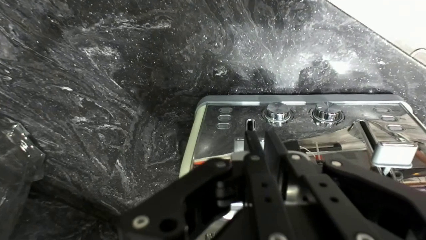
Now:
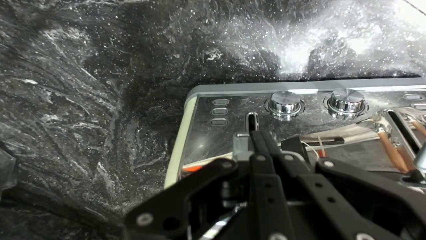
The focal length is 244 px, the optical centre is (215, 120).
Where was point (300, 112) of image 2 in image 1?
[289, 120]
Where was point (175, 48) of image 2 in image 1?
[189, 64]
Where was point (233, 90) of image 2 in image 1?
[236, 100]
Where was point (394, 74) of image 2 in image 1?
[370, 90]
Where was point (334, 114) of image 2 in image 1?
[317, 123]
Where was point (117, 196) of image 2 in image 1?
[131, 191]
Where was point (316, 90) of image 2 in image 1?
[304, 102]
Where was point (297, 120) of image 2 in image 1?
[290, 127]
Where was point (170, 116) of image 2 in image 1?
[182, 120]
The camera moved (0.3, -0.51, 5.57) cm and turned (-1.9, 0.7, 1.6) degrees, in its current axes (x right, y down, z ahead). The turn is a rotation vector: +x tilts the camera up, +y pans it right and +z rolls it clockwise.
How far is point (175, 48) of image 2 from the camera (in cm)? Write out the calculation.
Same point in image 1: (189, 64)
Lens distortion: small
Without the rotation = (189, 64) rotated by (1.9, -0.7, -1.6) degrees = (184, 56)
Disparity in x = 184 − 175 = 9 px, too small to triangulate
Estimated depth ≈ 26.4 cm
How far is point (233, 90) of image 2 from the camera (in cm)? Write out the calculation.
Same point in image 1: (236, 100)
Lens distortion: small
Without the rotation = (236, 100) rotated by (1.9, -0.7, -1.6) degrees = (232, 91)
Disparity in x = 232 − 233 = -1 px, too small to triangulate
Estimated depth ≈ 26.2 cm
